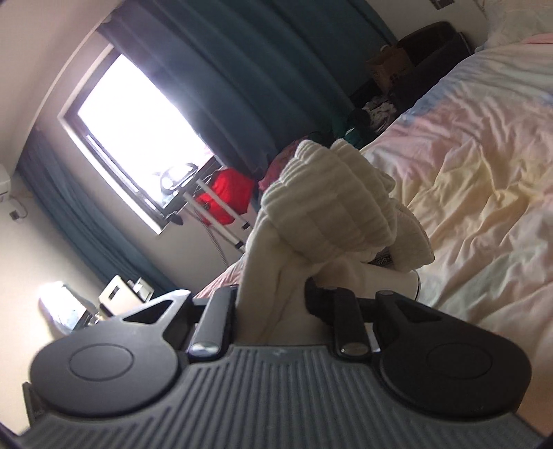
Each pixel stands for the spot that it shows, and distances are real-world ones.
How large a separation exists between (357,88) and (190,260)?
1.820 metres

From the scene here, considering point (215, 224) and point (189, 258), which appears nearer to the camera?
point (215, 224)

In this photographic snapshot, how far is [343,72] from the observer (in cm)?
155.0

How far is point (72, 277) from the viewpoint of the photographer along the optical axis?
156.7 cm

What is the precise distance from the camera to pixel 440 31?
986 millimetres

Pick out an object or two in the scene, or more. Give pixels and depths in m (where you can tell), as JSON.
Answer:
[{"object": "white dresser", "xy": [118, 297], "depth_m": 1.336}, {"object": "bright window", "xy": [138, 124]}]

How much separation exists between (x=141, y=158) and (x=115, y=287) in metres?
1.025

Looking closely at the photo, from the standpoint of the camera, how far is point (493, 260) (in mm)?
239

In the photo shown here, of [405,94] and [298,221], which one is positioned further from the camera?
[405,94]

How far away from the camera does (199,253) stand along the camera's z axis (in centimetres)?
195.2

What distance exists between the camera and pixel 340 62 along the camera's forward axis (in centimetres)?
152.5

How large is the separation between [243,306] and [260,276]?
0.50 inches

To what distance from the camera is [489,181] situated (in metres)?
0.323

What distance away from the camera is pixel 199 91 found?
1501 millimetres

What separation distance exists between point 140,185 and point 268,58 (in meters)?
1.400

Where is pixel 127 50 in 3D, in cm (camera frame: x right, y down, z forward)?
(-112.5, -120.1, 133.9)

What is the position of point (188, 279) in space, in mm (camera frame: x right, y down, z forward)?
(-788, 549, 2032)

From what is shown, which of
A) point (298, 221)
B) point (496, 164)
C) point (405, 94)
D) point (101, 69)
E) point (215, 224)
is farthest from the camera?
point (101, 69)
